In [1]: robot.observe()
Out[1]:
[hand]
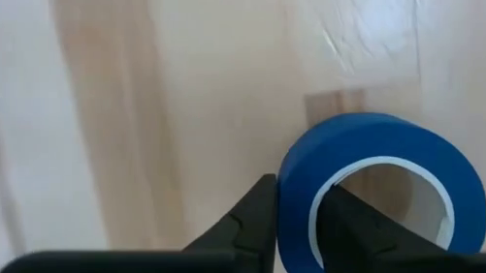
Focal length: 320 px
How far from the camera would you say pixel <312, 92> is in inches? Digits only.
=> 4.6
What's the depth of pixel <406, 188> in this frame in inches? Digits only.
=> 4.6
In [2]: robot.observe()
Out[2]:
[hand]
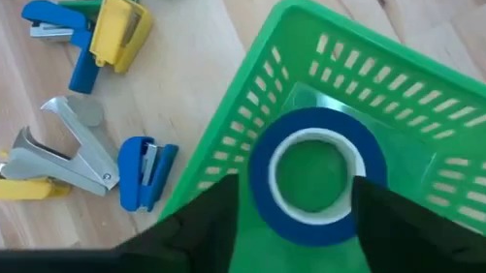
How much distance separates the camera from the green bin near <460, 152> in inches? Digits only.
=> 5.3
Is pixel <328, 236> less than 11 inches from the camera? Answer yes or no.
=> yes
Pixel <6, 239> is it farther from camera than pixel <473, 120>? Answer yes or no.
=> yes
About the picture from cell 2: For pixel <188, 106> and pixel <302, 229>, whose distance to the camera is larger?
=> pixel <188, 106>
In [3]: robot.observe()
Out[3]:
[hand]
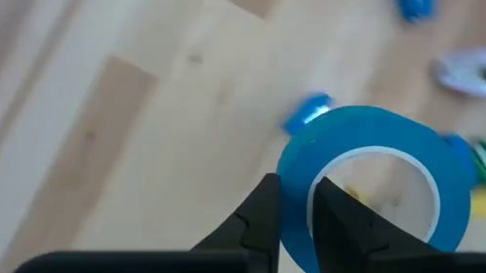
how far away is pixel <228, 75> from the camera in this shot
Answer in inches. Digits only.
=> 9.2
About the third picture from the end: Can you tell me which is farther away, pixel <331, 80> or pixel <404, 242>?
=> pixel <331, 80>
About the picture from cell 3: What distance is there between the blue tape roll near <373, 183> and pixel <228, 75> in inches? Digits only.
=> 5.4
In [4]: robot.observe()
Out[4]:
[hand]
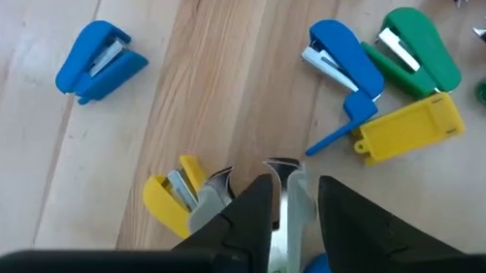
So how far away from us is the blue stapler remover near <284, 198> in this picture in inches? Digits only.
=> 4.5
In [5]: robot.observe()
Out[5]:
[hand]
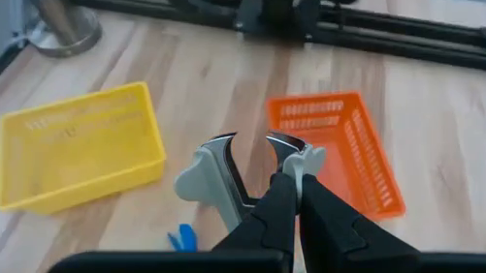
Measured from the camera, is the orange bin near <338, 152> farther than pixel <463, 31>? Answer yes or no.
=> no
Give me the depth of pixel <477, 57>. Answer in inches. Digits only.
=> 17.6
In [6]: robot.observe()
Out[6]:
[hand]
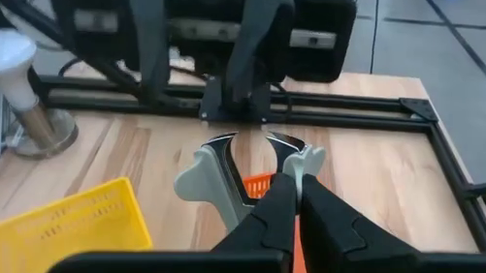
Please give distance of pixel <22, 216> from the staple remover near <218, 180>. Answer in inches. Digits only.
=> 14.6
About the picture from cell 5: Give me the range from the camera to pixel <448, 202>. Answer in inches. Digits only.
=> 13.6
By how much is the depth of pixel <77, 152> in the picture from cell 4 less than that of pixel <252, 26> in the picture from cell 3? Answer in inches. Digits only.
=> 2.6
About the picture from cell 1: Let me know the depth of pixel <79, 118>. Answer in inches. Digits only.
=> 5.2
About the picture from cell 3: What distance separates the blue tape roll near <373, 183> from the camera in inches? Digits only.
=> 9.2
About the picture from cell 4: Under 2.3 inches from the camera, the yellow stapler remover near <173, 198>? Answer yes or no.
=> no
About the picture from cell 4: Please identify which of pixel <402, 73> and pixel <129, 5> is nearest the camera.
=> pixel <402, 73>
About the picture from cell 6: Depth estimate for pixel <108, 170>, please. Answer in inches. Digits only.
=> 19.9
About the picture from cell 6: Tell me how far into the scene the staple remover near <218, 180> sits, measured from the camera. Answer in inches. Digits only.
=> 4.8
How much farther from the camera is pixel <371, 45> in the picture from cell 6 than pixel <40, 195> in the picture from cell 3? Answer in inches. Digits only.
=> 88.3
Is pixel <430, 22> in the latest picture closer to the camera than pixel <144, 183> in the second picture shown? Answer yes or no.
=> no
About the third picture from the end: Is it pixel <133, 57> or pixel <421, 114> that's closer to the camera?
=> pixel <421, 114>
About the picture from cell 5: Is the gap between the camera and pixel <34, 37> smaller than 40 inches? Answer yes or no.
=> yes
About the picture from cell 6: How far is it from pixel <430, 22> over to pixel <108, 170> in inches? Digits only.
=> 128.0
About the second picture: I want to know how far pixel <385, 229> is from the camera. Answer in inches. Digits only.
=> 3.0
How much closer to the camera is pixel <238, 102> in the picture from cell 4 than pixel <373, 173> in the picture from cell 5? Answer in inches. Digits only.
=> 7.4
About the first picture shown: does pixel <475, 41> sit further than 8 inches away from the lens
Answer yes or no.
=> no
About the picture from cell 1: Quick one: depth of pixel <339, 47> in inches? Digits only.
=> 4.5
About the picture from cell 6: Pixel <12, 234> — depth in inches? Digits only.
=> 15.3
